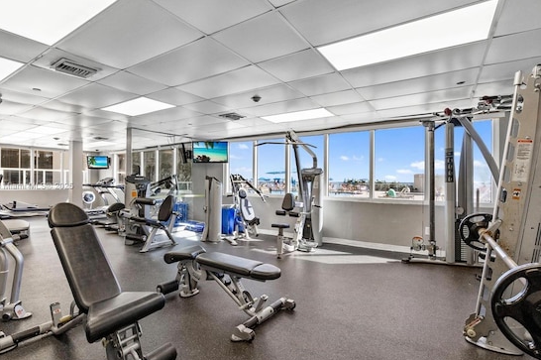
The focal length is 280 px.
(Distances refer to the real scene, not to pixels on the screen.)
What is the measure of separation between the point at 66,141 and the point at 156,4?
8607 mm

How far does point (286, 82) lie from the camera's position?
3.60m

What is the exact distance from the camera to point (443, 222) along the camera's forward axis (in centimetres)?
519

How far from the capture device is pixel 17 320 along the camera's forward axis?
2.45 meters

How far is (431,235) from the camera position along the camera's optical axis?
4.72 meters

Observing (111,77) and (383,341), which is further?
(111,77)

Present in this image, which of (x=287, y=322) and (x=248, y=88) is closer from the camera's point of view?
(x=287, y=322)

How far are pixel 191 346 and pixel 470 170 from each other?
4481 millimetres

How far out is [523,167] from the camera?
6.92 ft

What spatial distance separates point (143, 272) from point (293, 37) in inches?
138

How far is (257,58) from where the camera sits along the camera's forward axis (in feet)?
9.50

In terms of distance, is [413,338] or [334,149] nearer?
[413,338]

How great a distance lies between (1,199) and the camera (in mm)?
8979

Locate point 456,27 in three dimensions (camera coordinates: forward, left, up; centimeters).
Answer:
(235, -150, 123)

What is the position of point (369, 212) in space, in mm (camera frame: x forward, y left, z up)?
(5900, -2037, -686)

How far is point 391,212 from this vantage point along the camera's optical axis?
18.6 feet

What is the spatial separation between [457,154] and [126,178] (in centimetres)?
631

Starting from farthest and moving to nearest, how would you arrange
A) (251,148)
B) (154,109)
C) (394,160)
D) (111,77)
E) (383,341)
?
(251,148) → (394,160) → (154,109) → (111,77) → (383,341)

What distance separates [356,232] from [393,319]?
346 centimetres

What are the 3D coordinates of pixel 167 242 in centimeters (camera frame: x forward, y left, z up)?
(557, 206, -126)

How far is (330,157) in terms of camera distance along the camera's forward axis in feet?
21.7

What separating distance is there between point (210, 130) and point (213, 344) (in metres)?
5.43

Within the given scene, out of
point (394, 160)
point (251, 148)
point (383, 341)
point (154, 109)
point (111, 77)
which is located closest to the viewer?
point (383, 341)
